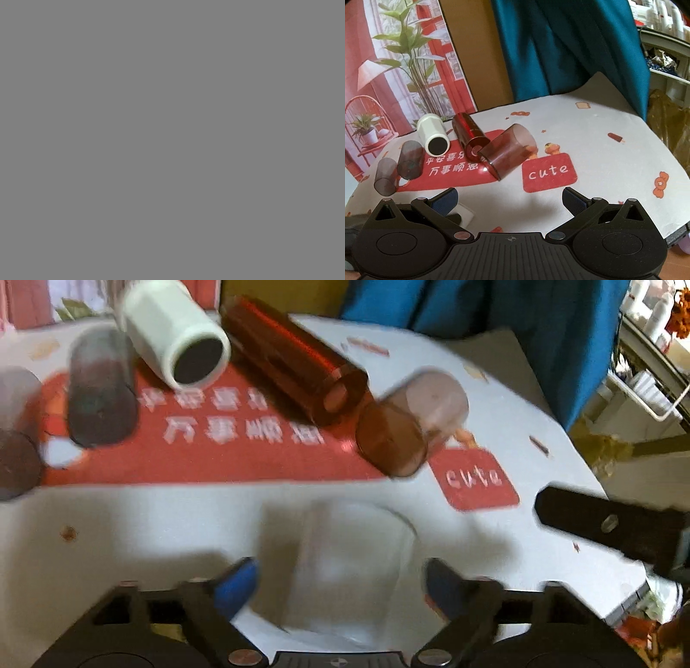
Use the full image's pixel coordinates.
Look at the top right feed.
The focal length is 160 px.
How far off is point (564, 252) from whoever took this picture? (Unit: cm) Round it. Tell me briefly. 5 centimeters or so.
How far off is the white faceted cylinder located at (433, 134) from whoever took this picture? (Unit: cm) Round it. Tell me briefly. 37 centimeters or so.
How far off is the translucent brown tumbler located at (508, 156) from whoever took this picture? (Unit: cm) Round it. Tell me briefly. 27 centimeters or so.
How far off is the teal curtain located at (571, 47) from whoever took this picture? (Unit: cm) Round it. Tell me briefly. 36 centimeters or so.
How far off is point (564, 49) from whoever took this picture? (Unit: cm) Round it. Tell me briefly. 39 centimeters or so.
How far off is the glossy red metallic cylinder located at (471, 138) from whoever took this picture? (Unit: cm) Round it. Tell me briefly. 32 centimeters or so.
